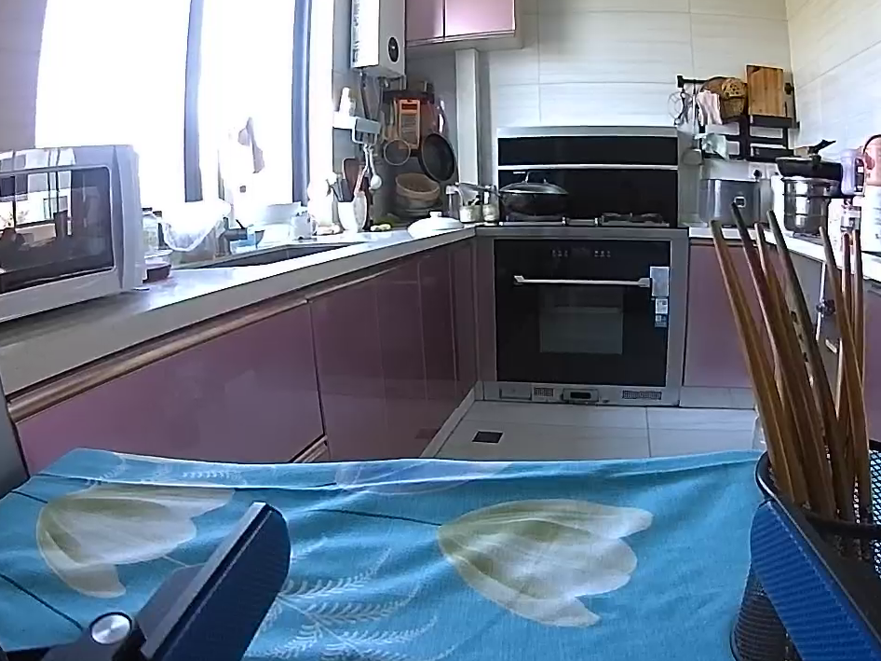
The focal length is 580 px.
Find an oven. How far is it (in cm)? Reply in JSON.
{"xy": [588, 310], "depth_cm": 248.7}
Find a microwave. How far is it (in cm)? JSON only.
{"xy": [60, 213], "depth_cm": 65.0}
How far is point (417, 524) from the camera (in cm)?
36.1
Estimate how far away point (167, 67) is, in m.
1.40
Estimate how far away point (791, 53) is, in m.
2.51
